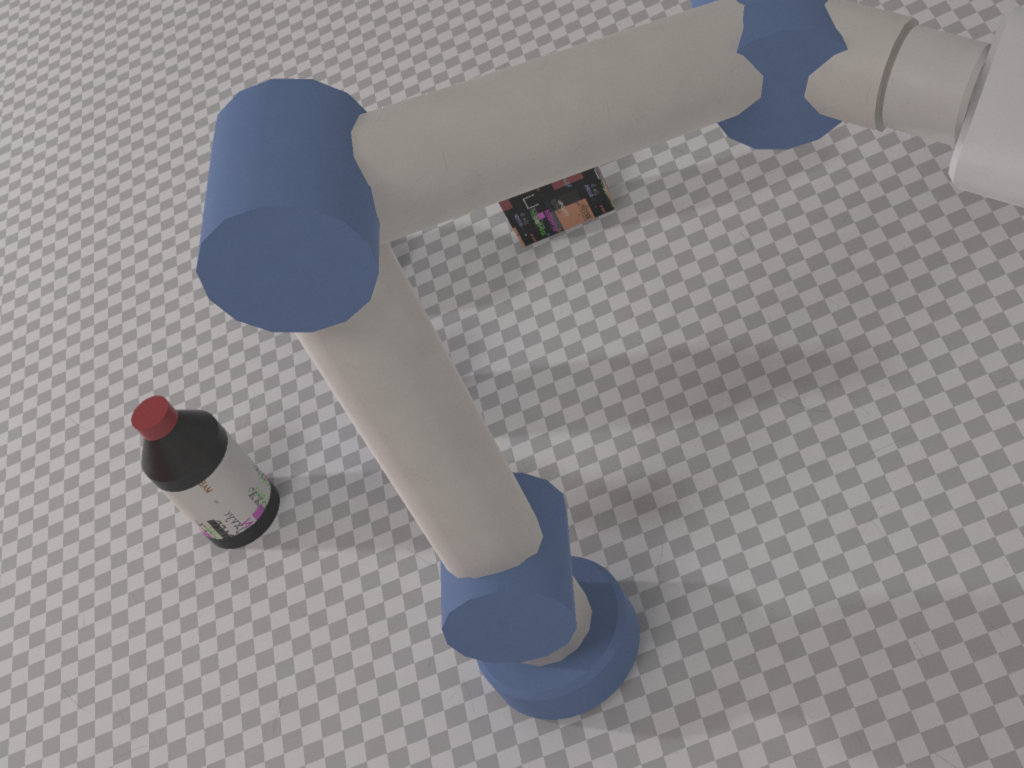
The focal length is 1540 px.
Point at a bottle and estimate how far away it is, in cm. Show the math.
Pixel: (205, 473)
Endpoints: (170, 498), (232, 439)
Size in pixels = √((232 − 170)² + (498 − 439)²) = 86 px
Physical size ≈ 6.1 cm
Depth = focal length × physical size / size in pixels = 1540 × 6.1 / 86 = 109.2 cm
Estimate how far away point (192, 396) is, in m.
1.287
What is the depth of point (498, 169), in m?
0.716
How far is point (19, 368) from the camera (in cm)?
140.2
